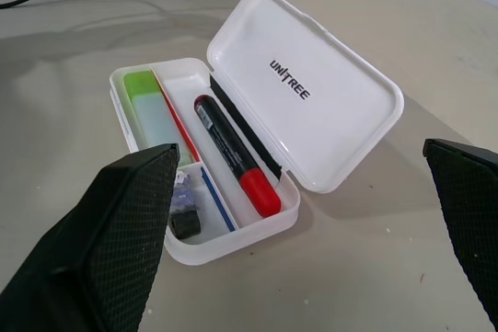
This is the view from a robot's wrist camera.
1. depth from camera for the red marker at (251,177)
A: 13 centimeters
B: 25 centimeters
B
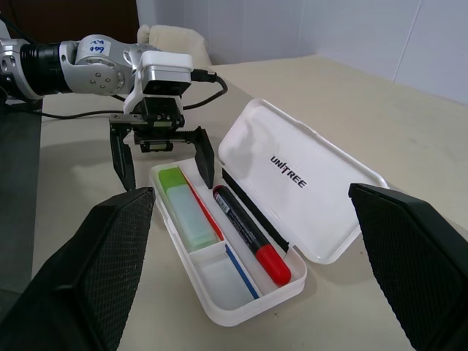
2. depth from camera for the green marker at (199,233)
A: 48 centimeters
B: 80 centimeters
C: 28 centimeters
C
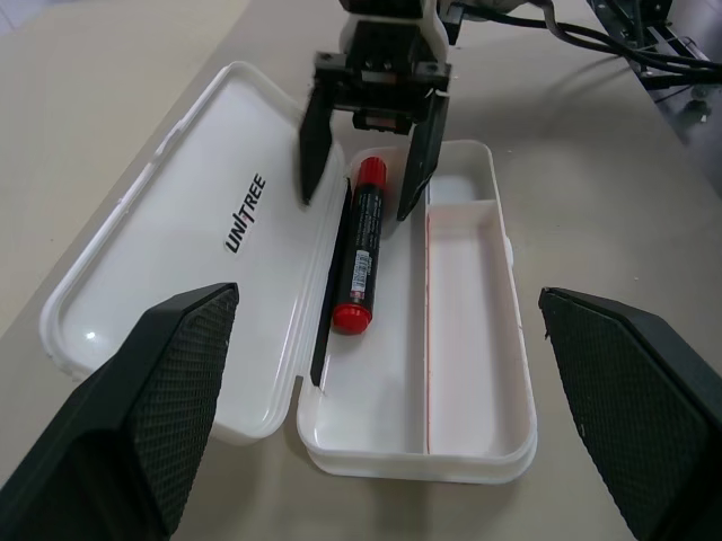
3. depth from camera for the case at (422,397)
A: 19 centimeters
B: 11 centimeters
A
